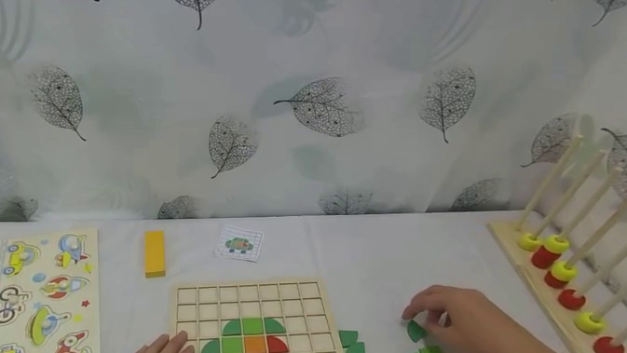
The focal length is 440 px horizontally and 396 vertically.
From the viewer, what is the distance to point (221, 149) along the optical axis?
0.66m

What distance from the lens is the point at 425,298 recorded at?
23.40 inches

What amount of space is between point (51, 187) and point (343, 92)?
49.7 centimetres

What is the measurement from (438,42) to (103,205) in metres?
0.58

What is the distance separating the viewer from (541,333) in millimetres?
642

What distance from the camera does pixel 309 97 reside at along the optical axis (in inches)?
25.65

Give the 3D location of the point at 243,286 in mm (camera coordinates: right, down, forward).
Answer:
(-102, 179, 635)

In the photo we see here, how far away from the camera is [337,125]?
2.233 ft

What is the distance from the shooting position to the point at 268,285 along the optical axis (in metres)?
0.64

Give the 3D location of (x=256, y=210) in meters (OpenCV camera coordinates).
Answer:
(-0.099, 0.065, 0.760)

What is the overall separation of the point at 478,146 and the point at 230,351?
53.1 cm

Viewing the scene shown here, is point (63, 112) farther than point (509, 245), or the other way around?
point (509, 245)

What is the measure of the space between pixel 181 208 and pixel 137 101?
224mm

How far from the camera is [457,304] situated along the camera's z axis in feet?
1.79

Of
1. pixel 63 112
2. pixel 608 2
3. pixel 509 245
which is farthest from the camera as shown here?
pixel 509 245

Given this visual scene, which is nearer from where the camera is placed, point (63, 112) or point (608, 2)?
point (63, 112)

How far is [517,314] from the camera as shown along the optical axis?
2.180 feet

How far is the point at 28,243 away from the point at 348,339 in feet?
1.69

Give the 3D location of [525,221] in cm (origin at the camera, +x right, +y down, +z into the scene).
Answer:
(34.1, 8.3, 79.8)

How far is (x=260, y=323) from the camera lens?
58.6 cm

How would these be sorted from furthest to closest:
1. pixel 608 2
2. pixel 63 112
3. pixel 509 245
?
pixel 509 245 > pixel 608 2 > pixel 63 112

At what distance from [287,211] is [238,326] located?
0.847 feet
